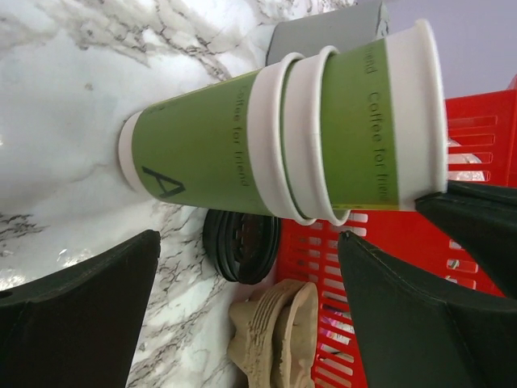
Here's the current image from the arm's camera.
Relative to the end effector, the cup @ (384, 123) falls on the right.
